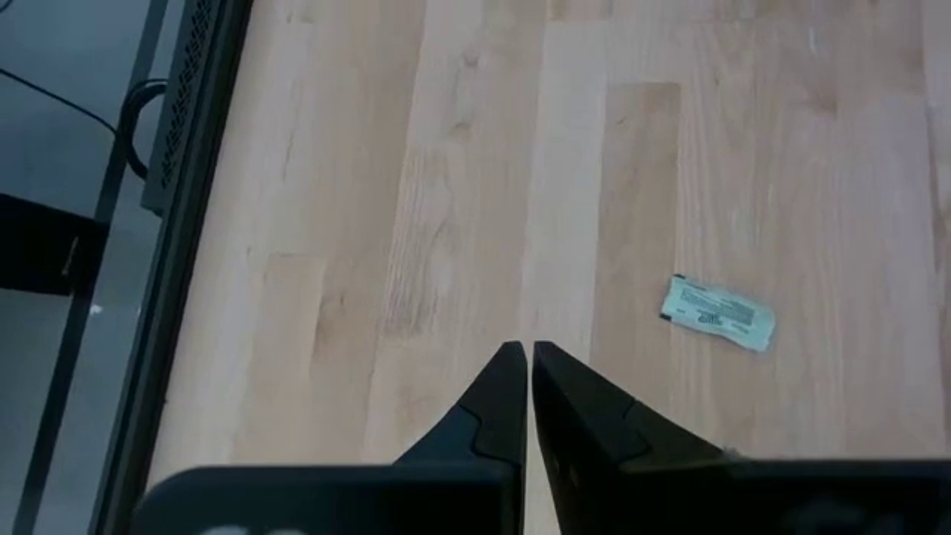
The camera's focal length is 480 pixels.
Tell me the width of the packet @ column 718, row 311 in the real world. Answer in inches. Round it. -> 1 in
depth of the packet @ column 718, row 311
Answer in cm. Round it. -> 28 cm from the camera.
